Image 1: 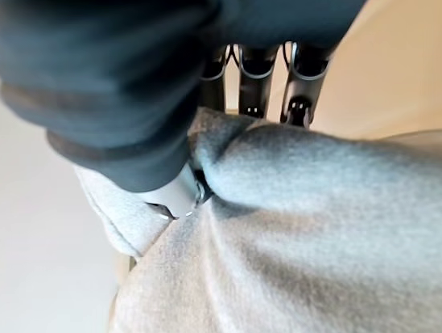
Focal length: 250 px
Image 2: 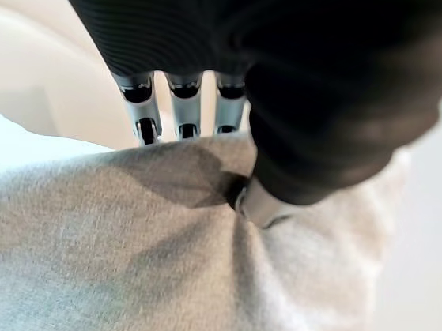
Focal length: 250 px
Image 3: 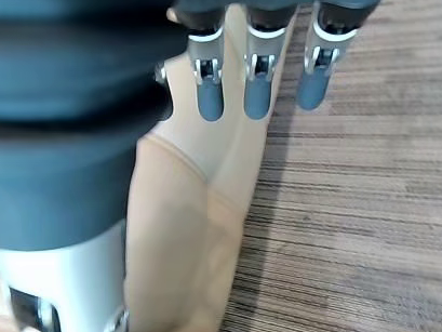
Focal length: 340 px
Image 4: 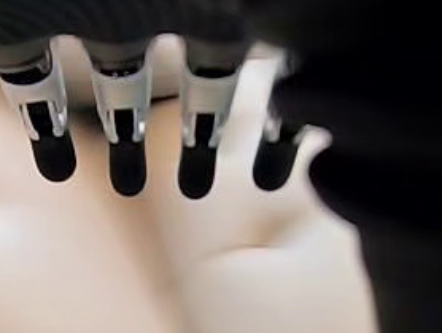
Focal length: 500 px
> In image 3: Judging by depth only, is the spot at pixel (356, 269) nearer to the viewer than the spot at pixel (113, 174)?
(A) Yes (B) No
(B)
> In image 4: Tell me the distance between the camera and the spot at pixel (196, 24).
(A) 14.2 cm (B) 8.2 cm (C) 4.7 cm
(B)
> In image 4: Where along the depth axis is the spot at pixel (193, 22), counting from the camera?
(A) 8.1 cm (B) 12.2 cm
(A)
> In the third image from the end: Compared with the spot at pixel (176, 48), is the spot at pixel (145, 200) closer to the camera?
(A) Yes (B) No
(B)
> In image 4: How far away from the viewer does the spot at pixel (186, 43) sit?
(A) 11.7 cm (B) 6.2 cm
(A)
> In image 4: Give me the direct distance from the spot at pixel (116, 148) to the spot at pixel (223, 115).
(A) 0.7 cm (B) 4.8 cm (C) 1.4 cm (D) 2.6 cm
(B)
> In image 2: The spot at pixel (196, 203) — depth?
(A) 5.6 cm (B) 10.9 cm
(B)
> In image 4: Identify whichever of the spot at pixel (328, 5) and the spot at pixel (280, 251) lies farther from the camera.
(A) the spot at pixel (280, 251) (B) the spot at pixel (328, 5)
(A)
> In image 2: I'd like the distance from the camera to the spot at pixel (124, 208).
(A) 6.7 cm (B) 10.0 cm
(B)
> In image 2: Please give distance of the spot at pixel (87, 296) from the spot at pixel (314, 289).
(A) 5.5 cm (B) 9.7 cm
(B)
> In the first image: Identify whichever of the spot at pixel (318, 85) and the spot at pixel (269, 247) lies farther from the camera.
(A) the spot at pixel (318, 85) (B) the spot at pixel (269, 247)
(A)
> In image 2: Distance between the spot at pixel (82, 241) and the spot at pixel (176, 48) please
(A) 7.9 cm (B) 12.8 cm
(A)
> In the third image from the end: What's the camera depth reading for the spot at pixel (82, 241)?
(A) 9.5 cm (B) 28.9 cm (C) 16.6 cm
(A)
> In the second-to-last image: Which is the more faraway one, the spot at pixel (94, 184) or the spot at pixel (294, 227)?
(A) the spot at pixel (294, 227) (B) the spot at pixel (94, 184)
(A)
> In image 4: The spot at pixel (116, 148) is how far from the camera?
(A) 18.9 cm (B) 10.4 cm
(A)
